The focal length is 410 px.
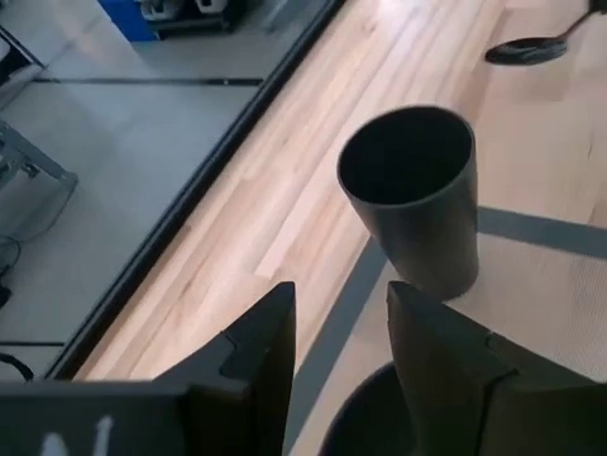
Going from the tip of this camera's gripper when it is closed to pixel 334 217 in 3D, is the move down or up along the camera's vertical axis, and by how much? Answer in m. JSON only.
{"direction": "up", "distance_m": 0.031}

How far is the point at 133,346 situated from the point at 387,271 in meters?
0.26

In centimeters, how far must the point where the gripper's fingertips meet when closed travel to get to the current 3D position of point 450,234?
14.4

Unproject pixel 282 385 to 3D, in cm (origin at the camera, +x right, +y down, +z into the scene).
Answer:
(-0.4, 3.2, 8.3)

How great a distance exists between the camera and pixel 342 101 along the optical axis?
0.50 m

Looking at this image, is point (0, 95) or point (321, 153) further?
point (0, 95)

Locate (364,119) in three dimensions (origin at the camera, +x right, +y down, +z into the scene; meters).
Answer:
(0.069, -0.122, 0.462)

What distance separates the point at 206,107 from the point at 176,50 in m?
1.08

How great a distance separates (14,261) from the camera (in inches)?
89.59

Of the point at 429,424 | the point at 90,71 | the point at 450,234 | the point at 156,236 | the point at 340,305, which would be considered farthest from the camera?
the point at 90,71

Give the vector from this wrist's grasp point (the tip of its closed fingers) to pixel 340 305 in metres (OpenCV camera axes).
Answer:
(0.020, 0.044, 0.228)

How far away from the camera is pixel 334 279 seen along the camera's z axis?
1.165ft

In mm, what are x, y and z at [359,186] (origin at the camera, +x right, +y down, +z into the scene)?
(35, -26, 257)

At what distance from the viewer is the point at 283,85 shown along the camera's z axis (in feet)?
1.88

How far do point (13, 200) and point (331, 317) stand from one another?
3120 mm

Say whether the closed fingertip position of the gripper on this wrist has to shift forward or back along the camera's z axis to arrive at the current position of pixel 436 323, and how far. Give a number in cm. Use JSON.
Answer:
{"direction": "back", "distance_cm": 3.1}

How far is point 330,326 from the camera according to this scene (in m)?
0.33

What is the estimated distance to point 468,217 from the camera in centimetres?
23.2

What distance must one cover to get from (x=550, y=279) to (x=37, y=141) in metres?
3.75

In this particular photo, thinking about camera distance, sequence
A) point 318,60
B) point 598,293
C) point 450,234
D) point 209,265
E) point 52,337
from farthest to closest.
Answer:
1. point 52,337
2. point 318,60
3. point 209,265
4. point 598,293
5. point 450,234

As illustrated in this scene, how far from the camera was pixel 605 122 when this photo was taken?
1.110 feet

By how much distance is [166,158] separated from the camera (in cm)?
231.2

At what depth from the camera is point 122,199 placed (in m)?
2.23

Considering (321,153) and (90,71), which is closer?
(321,153)

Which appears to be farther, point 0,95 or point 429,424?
point 0,95

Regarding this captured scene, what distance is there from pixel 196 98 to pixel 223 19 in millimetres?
917

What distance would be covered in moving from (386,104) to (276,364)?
1.419 ft
